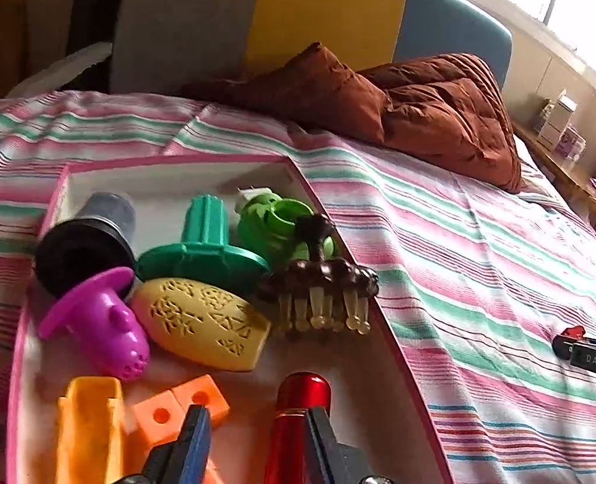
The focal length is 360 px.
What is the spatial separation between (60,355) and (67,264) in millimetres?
50

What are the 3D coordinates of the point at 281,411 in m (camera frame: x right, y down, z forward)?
(-0.006, 0.074, 0.145)

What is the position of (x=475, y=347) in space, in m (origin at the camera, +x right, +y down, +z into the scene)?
(0.137, 0.072, 0.242)

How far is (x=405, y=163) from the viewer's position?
45.9cm

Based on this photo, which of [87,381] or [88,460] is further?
[87,381]

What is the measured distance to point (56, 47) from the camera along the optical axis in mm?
984

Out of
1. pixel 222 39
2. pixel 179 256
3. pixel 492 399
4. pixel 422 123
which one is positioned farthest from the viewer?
pixel 222 39

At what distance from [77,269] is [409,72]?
0.69m

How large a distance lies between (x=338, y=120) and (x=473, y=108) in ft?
1.01

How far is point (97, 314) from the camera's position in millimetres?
142

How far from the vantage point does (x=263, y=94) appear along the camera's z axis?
429 mm

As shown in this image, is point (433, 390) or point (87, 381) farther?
point (433, 390)

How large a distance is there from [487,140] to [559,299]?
0.29 metres

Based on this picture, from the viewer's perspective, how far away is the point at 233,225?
25.8 centimetres

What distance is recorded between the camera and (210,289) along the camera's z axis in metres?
0.18

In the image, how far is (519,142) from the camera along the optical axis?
2.470 feet

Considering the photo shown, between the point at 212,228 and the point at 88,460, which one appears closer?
the point at 88,460

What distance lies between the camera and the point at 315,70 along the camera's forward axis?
0.41m

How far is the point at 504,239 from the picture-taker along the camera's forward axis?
1.334ft

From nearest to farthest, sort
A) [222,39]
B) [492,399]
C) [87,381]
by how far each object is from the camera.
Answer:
[87,381] < [492,399] < [222,39]

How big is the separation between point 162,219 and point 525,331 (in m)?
0.33

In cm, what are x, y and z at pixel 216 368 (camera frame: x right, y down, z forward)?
(-4.2, 6.4, 17.4)

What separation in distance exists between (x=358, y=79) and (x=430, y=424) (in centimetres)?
41.1
